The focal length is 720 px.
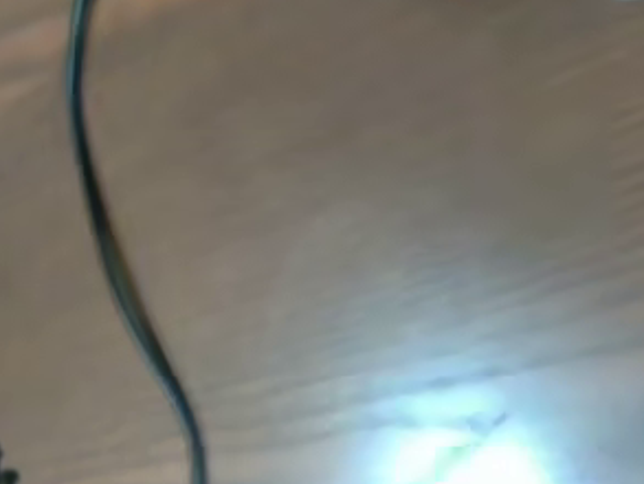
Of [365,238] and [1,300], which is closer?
[365,238]

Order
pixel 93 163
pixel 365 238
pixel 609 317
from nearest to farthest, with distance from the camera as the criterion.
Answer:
pixel 609 317 → pixel 365 238 → pixel 93 163

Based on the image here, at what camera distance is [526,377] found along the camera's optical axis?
241 millimetres

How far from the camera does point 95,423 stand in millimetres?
301

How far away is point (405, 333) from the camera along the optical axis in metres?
0.252

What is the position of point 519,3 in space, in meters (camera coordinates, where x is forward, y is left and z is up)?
(0.224, -0.063, 0.076)

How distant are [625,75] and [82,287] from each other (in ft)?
0.713

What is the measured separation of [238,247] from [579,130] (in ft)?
0.415

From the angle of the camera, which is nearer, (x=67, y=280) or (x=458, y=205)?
(x=458, y=205)

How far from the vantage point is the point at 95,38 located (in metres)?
0.274

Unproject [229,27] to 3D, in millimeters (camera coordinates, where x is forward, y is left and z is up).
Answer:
(256, 34, 78)

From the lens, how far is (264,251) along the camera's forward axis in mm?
265

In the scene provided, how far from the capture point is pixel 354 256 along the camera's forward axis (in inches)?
9.99

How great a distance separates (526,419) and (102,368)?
167 millimetres

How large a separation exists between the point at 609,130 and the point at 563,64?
0.083 feet

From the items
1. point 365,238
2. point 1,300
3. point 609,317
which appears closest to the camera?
point 609,317

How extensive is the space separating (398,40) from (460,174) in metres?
0.050

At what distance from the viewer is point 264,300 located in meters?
0.267

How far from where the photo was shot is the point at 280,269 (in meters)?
0.264

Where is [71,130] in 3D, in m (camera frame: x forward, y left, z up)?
(0.283, 0.100, 0.045)

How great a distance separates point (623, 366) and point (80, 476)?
22.2 centimetres

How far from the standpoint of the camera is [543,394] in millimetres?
240

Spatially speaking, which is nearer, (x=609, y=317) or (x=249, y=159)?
(x=609, y=317)
